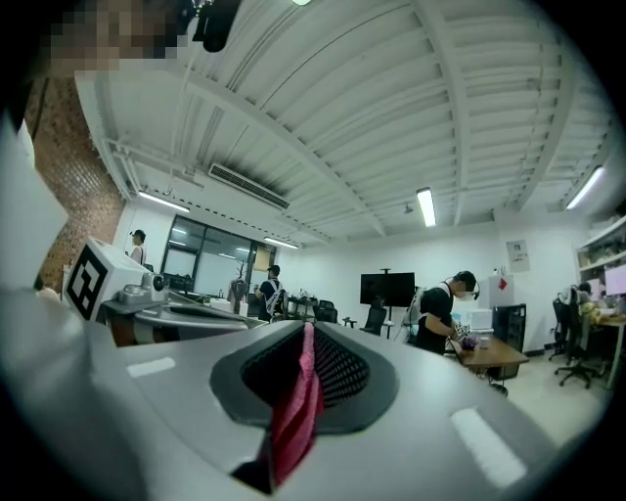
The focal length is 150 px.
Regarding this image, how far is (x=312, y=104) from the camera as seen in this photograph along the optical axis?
1.269 meters

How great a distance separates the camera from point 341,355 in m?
0.069

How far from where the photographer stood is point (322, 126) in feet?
4.963

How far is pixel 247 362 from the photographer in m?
0.052

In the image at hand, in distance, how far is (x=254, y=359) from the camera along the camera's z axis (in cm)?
5.6

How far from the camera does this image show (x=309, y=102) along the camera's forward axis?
1.251 meters

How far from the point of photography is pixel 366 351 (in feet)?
0.203

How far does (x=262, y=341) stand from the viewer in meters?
0.070
